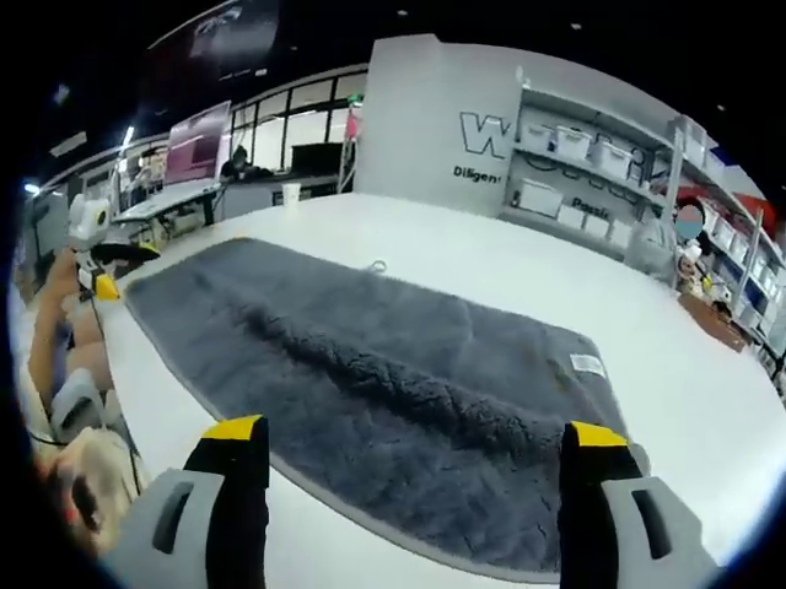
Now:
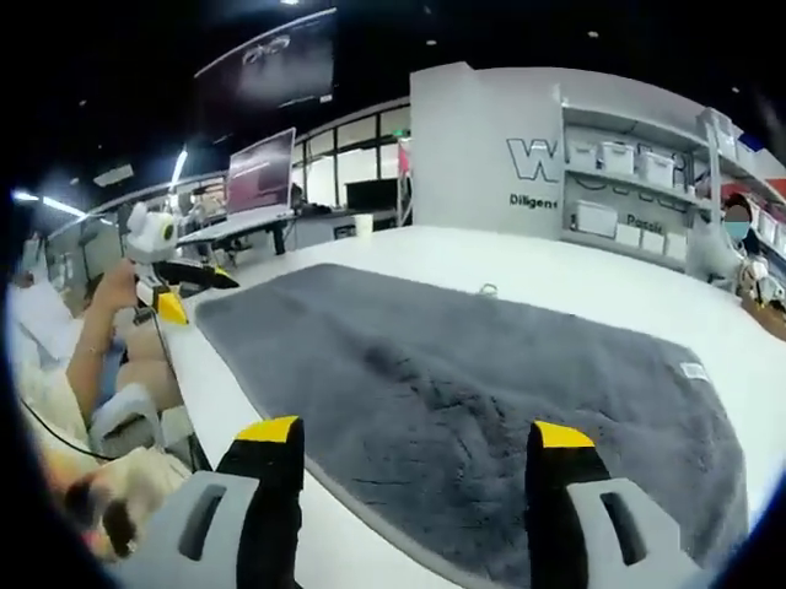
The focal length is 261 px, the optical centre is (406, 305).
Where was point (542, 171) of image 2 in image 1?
[491, 146]
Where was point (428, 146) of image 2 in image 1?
[379, 114]
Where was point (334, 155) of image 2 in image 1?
[286, 116]
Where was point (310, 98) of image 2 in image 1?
[246, 72]
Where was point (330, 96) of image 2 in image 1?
[267, 69]
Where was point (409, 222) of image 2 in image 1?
[349, 189]
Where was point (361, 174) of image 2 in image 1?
[309, 137]
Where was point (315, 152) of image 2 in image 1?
[266, 113]
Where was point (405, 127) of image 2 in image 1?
[361, 92]
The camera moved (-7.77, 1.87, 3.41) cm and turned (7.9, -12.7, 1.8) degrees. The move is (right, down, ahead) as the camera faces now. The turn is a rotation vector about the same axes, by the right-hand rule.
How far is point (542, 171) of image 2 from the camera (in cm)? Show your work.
Match in image 1: (491, 146)
Lens distortion: too large to triangulate
Depth ≈ 215.4 cm
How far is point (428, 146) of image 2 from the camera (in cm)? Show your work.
Match in image 1: (379, 114)
Lens distortion: too large to triangulate
Depth ≈ 257.0 cm
